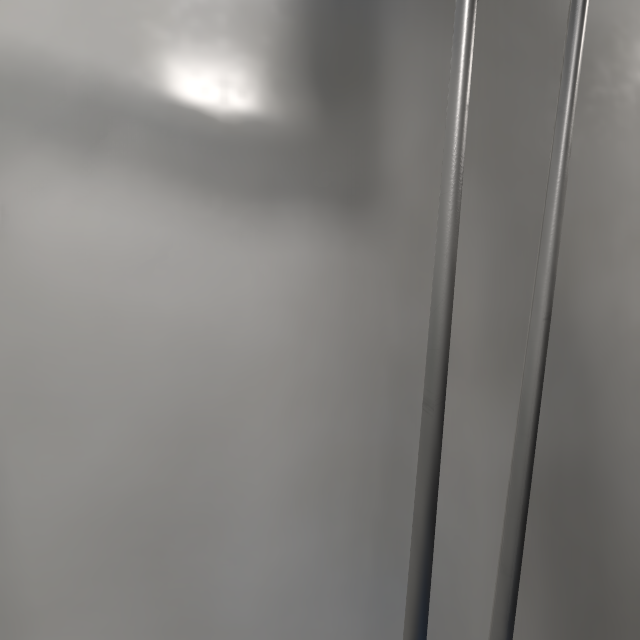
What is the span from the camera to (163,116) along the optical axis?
35.0cm

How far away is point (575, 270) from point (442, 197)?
1.559ft

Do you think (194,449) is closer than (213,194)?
Yes

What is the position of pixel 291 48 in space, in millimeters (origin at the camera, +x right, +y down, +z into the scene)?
(-35, -334, 384)

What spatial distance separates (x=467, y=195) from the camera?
41.3 centimetres

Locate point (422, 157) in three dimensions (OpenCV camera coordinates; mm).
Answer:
(133, -211, 405)

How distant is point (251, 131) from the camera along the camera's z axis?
0.366m

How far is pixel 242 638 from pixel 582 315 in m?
0.564

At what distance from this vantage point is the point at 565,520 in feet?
1.313

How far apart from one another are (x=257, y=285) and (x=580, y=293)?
439 mm

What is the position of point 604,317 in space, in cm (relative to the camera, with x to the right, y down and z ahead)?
(39.8, -0.4, 43.7)

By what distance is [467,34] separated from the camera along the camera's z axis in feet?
0.286

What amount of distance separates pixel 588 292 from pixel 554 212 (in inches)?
17.18

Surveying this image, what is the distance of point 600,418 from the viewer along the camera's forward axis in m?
0.422

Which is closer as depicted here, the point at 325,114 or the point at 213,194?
the point at 213,194

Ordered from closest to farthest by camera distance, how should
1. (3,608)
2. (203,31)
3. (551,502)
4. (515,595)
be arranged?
(515,595) < (3,608) < (203,31) < (551,502)

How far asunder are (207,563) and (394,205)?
0.452 metres

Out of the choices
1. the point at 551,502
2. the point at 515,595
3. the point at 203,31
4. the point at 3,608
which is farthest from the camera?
the point at 551,502

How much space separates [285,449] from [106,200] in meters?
0.329

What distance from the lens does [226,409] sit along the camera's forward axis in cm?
33.7

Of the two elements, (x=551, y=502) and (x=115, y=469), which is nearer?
(x=115, y=469)

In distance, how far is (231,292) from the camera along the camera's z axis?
1.140 feet

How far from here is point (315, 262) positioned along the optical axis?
1.206 ft
